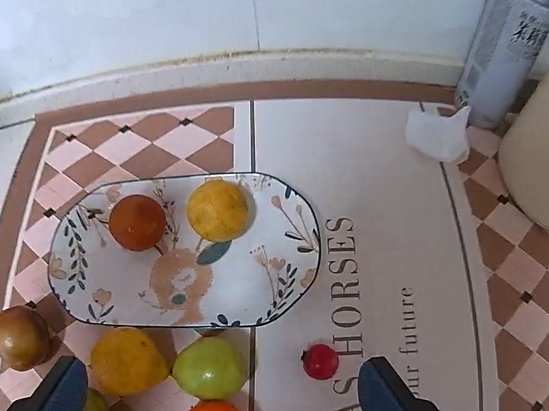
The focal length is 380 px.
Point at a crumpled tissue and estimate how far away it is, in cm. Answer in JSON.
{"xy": [438, 134], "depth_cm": 38.3}
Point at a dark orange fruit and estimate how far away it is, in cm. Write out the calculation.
Location: (137, 221)
Edges: (124, 248), (150, 197)
Span in the image = sqrt((150 - 124)^2 + (248 - 197)^2) = 57 px
Real span ≈ 5.4 cm
Distance from the camera = focal length * real span / span in the image = 380 * 5.4 / 57 = 36.0 cm
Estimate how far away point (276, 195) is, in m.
0.373
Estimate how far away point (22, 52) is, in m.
0.407
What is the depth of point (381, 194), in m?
0.379
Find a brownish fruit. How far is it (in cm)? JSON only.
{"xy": [20, 338], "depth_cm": 32.1}
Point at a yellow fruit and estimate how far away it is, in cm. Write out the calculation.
Location: (217, 208)
Edges: (209, 180), (224, 240)
Span in the image = sqrt((224 - 209)^2 + (240 - 180)^2) = 62 px
Real span ≈ 5.8 cm
Distance from the camera = focal length * real span / span in the image = 380 * 5.8 / 62 = 35.5 cm
